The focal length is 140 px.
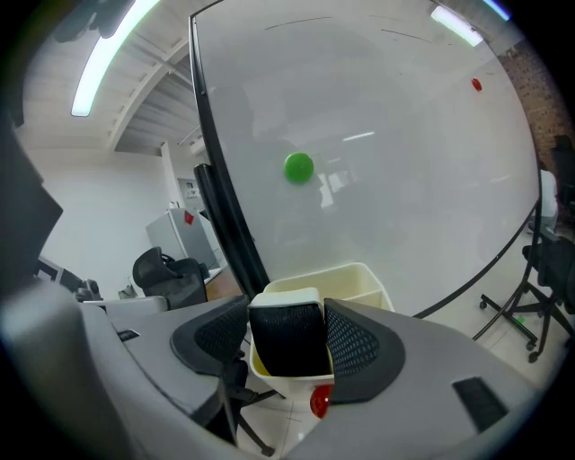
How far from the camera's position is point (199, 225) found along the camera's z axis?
187.8 centimetres

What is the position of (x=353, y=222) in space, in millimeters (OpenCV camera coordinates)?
(77, -7, 146)

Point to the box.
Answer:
(358,278)

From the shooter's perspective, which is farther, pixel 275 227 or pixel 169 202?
pixel 169 202

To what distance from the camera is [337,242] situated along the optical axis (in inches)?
5.96

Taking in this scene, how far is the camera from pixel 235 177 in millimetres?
149

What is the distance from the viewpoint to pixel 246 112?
136 millimetres

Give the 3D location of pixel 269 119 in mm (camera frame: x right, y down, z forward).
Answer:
(-20, -128, 136)

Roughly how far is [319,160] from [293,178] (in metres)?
0.036

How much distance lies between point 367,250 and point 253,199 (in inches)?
5.82

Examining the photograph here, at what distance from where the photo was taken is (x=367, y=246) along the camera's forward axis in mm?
148

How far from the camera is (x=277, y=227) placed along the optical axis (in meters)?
0.155

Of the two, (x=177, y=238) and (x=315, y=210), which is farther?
(x=177, y=238)

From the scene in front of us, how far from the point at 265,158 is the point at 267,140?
22 mm

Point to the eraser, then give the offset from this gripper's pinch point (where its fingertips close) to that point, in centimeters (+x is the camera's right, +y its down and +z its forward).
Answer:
[287,347], offset (0.8, 2.6, -3.3)

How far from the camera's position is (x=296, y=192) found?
0.148m

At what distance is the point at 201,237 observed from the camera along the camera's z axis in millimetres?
1877

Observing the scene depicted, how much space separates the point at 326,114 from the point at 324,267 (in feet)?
0.593

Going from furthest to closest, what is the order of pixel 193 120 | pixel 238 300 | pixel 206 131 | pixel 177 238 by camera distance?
pixel 193 120
pixel 177 238
pixel 206 131
pixel 238 300
